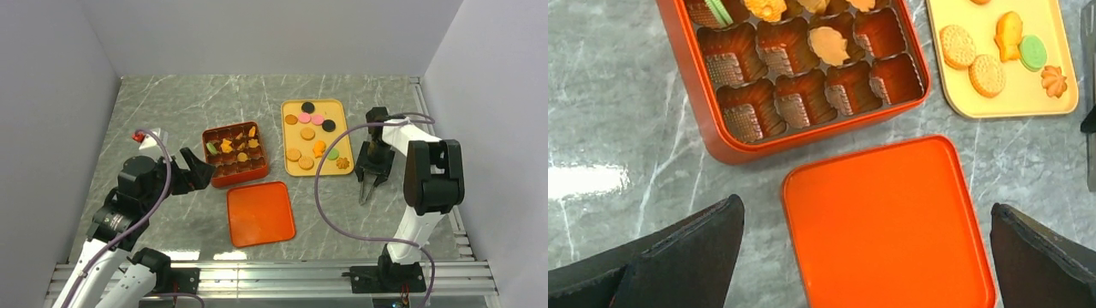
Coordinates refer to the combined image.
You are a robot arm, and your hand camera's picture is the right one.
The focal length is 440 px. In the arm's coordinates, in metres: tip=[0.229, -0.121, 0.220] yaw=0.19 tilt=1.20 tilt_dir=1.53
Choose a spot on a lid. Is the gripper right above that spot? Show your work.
Lid: at (884, 256)
Where the gripper would land: (730, 241)
Offset right in the picture ≈ 0.134 m
Offset up in the picture ≈ -0.006 m
Picture right, in the arm's axes = (cos(yaw), sin(yaw)) = (cos(0.19), sin(0.19)) = (0.982, 0.189)
Picture up, in the arm's axes = (-sin(yaw), cos(yaw)) = (-0.189, 0.982)
Move = offset right × picture right + offset up × picture up = 0.134 × (0.982, 0.189) + (-0.006) × (-0.189, 0.982) = (0.133, 0.019) m
Target = tip + move = (0.229, -0.121) + (0.133, 0.019) = (0.362, -0.102) m
Length of the move = √(0.133² + 0.019²) = 0.134 m
Lined up (within 0.02 m)? 0.134 ≥ 0.02, so no
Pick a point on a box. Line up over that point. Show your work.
Box: at (695, 62)
Where the gripper would land: (730, 241)
Offset right in the picture ≈ -0.045 m
Offset up in the picture ≈ 0.111 m
Picture right, in the arm's axes = (cos(yaw), sin(yaw)) = (cos(0.19), sin(0.19)) = (0.982, 0.189)
Picture up, in the arm's axes = (-sin(yaw), cos(yaw)) = (-0.189, 0.982)
Move = offset right × picture right + offset up × picture up = -0.045 × (0.982, 0.189) + 0.111 × (-0.189, 0.982) = (-0.065, 0.100) m
Target = tip + move = (0.229, -0.121) + (-0.065, 0.100) = (0.164, -0.021) m
Length of the move = √((-0.065)² + 0.100²) = 0.119 m
Lined up to begin with (within 0.02 m)? 0.119 ≥ 0.02, so no
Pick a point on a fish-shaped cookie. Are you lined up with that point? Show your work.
Fish-shaped cookie: at (1008, 35)
Where the gripper would land: (730, 241)
Offset right in the picture ≈ 0.284 m
Offset up in the picture ≈ 0.250 m
Picture right, in the arm's axes = (cos(yaw), sin(yaw)) = (cos(0.19), sin(0.19)) = (0.982, 0.189)
Picture up, in the arm's axes = (-sin(yaw), cos(yaw)) = (-0.189, 0.982)
Move = offset right × picture right + offset up × picture up = 0.284 × (0.982, 0.189) + 0.250 × (-0.189, 0.982) = (0.232, 0.299) m
Target = tip + move = (0.229, -0.121) + (0.232, 0.299) = (0.461, 0.178) m
Length of the move = √(0.232² + 0.299²) = 0.378 m
Lined up (within 0.02 m)? 0.378 ≥ 0.02, so no
